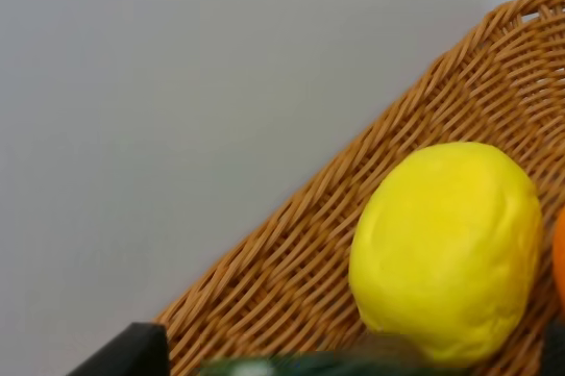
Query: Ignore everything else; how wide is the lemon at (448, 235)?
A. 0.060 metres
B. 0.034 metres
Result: A
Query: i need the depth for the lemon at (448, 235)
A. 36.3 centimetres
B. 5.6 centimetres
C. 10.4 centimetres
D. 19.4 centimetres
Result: D
